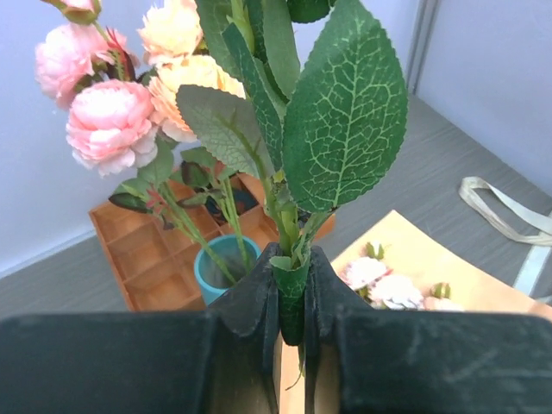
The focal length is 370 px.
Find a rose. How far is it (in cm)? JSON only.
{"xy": [110, 131], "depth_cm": 26.5}
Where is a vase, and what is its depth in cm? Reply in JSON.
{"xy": [212, 280], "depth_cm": 39.8}
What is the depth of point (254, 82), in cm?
9.5
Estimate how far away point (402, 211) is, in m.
0.675
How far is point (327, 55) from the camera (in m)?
0.075
